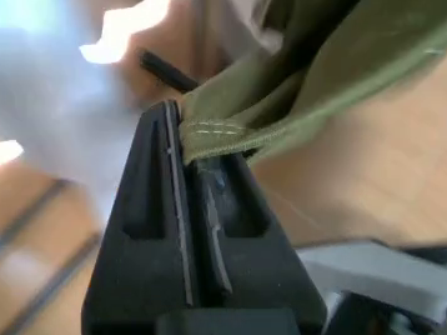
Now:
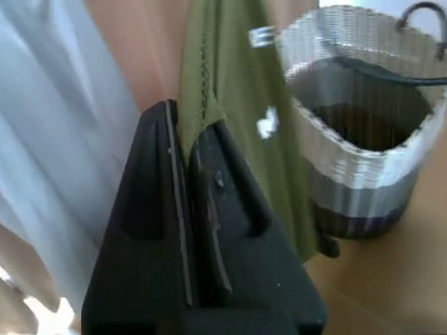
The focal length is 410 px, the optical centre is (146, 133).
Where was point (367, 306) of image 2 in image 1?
[285, 196]
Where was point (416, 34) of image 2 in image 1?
out of view
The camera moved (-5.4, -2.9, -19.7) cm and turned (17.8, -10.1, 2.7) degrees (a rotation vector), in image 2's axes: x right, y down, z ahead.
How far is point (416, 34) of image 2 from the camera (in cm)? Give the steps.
In image 1: out of view, so can't triangulate
Depth ≈ 97.5 cm
